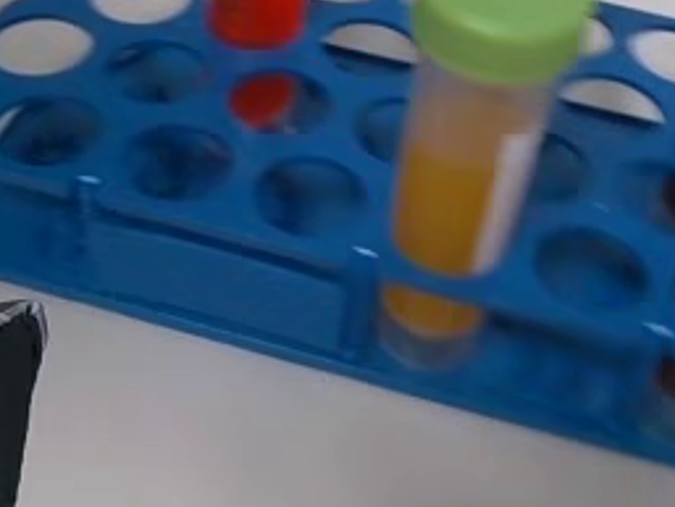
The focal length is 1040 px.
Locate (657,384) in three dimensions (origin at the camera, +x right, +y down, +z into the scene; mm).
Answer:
(77, 32, 252)

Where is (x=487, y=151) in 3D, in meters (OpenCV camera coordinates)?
(0.030, -0.021, 0.212)

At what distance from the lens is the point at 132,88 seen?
0.929 ft

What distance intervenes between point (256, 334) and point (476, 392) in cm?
5.9

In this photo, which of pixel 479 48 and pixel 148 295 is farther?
pixel 148 295

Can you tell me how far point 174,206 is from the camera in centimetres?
24.7

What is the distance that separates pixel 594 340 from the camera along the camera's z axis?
0.783 ft

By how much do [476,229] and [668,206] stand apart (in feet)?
0.223

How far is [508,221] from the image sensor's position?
0.233m

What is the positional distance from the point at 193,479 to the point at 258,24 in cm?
12.3

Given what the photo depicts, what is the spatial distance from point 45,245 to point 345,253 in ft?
0.304

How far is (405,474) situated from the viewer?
25.7 centimetres

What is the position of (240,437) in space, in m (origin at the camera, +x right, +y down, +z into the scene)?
(-0.024, 0.046, 0.259)

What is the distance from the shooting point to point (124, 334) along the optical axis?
0.906ft

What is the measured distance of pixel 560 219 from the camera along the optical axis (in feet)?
0.845

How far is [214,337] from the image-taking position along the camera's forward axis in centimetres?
27.6

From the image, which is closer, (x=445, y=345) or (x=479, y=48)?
(x=479, y=48)

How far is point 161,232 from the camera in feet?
0.827

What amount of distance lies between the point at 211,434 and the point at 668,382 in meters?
0.112

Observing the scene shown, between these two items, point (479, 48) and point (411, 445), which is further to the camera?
point (411, 445)

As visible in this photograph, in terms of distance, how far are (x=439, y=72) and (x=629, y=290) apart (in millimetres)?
84
